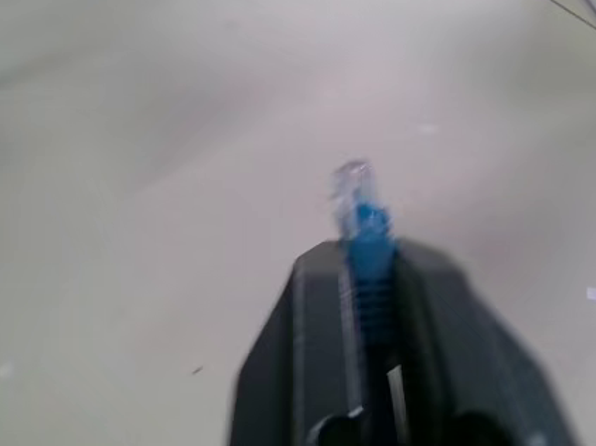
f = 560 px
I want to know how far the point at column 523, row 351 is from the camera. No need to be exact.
68 millimeters

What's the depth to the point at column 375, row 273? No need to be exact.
84 millimeters

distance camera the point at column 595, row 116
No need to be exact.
237 millimeters

